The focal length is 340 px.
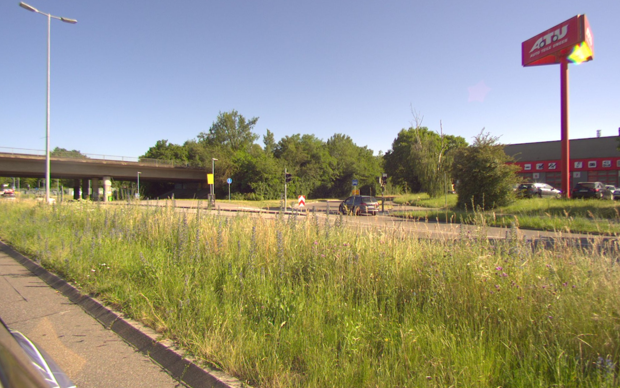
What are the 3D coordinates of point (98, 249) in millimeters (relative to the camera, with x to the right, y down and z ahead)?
(-4111, 1053, 6651)

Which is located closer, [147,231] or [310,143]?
[147,231]

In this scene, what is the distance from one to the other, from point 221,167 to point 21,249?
58421 mm

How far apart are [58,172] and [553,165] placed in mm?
71752

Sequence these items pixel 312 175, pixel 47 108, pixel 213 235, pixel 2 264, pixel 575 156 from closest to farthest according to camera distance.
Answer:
1. pixel 213 235
2. pixel 2 264
3. pixel 47 108
4. pixel 575 156
5. pixel 312 175

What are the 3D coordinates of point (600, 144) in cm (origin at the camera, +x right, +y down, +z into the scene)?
(3655, -608, 4264)

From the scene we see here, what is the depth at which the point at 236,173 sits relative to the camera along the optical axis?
65907 mm

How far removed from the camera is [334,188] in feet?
252

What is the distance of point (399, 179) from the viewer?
66.6 meters

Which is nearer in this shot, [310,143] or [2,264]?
[2,264]

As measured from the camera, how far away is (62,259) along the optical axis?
19.9 ft

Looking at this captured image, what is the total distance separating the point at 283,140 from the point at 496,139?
52.9m

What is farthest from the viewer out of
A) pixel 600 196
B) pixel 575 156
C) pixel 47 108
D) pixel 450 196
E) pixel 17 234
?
pixel 575 156

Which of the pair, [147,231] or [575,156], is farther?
[575,156]

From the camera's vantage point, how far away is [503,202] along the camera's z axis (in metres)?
26.4

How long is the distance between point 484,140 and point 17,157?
191 ft

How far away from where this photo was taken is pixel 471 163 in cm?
2725

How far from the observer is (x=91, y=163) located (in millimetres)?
53132

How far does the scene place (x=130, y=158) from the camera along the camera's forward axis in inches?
2257

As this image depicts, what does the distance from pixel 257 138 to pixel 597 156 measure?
174ft

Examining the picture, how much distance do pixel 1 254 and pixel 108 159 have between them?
2096 inches

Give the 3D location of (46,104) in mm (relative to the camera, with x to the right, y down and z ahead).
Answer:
(-12997, -4290, 16768)

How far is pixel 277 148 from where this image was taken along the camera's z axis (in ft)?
253
